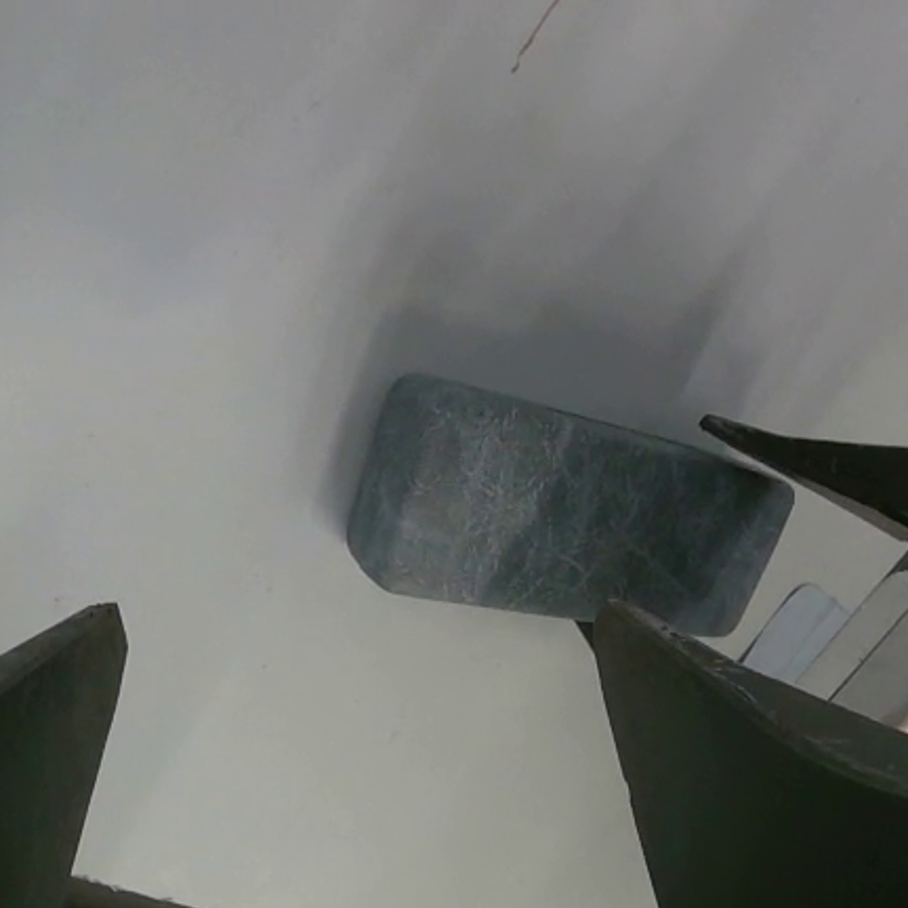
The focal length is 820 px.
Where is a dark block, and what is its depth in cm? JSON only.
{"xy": [499, 503], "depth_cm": 25.5}
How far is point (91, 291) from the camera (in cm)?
22.2
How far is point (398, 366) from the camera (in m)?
0.263
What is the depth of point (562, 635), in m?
0.331
